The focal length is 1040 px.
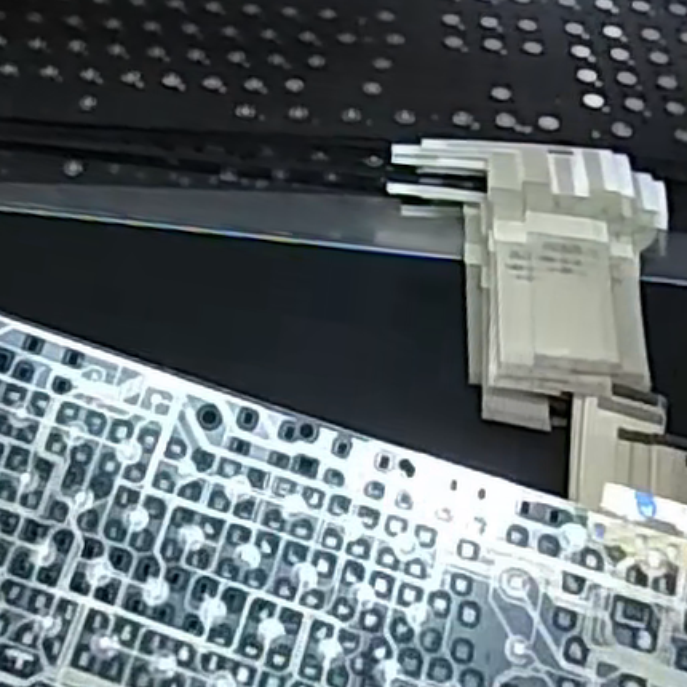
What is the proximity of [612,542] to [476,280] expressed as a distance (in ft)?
0.410

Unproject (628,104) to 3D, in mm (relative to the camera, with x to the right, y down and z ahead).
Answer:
(130, -111, 480)

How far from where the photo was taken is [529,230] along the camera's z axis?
42.6 cm

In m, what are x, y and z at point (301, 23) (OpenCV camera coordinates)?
(-0.021, -0.159, 0.500)

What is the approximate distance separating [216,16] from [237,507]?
0.264 m

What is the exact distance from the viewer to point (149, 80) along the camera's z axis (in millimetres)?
467

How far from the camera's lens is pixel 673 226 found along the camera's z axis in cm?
46.1

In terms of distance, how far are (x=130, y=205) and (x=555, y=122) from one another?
192mm

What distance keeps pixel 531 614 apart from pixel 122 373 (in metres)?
0.152

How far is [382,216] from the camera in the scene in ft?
1.541

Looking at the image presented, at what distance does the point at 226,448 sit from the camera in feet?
1.146

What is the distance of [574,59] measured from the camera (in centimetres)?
49.4

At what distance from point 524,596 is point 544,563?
12 millimetres

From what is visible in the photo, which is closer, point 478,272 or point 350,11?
point 478,272

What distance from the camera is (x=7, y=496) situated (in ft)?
1.112

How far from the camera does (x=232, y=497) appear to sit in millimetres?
345

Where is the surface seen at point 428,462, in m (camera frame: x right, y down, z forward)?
(0.028, 0.038, 0.356)

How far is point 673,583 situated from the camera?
346 millimetres

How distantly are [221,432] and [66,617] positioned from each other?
7.5cm
